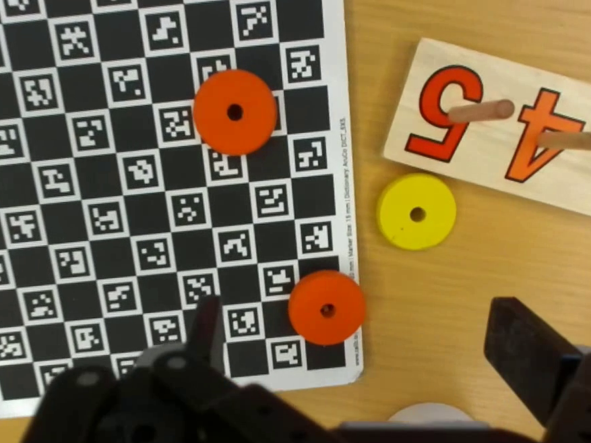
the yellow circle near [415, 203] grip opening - 3.6 cm.
